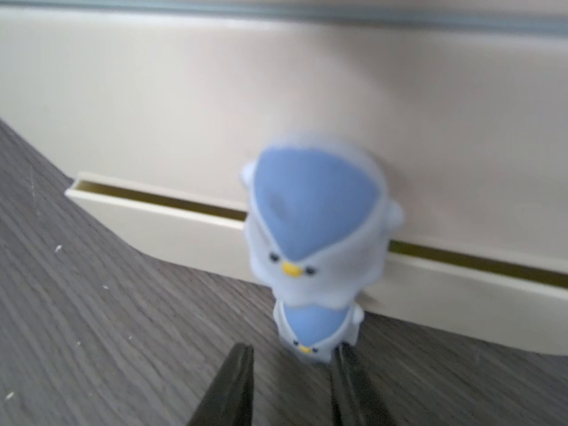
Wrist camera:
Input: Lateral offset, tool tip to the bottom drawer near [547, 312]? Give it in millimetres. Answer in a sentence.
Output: Taken left-right from the claw, the bottom drawer near [547, 312] is located 64 mm to the right.
